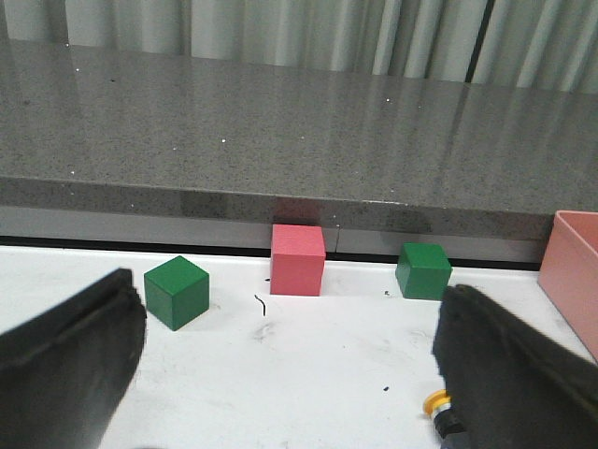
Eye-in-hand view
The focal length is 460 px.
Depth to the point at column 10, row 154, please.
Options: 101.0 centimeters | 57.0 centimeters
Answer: 57.0 centimeters
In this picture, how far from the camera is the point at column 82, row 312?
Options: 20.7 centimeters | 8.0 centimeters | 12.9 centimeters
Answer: 8.0 centimeters
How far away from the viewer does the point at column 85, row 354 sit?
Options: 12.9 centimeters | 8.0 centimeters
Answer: 8.0 centimeters
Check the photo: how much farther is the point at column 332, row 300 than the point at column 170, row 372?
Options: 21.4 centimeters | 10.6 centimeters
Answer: 10.6 centimeters
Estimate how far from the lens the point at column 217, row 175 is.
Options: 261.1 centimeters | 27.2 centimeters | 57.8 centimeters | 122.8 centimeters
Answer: 57.8 centimeters
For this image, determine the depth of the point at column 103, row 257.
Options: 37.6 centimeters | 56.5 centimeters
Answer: 56.5 centimeters
